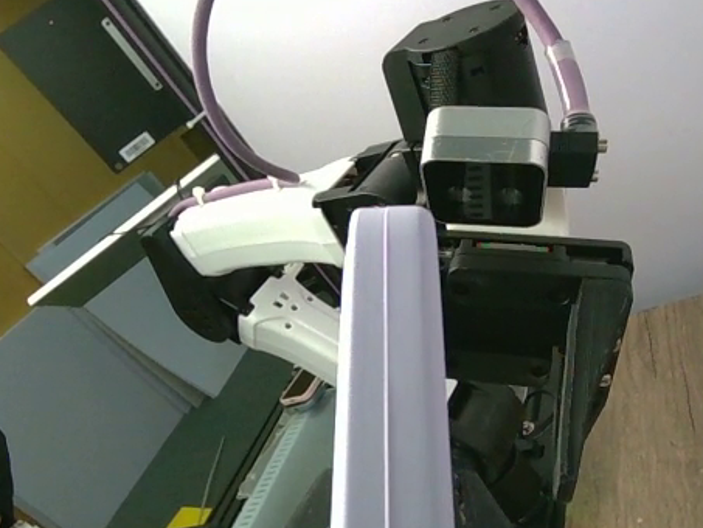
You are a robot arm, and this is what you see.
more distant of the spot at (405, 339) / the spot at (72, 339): The spot at (72, 339).
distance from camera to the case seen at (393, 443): 6.2cm.
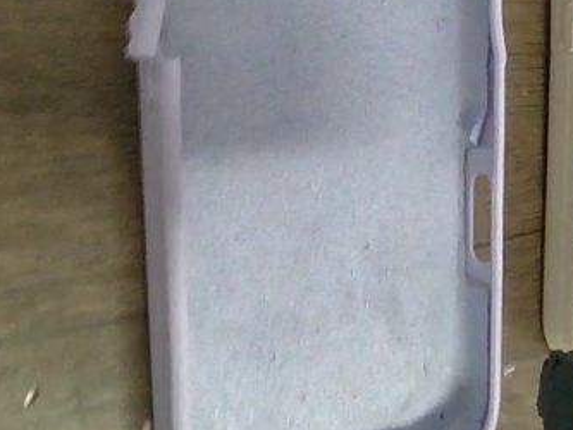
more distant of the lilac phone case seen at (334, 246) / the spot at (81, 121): The lilac phone case seen at (334, 246).
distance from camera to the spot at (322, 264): 13.4cm.
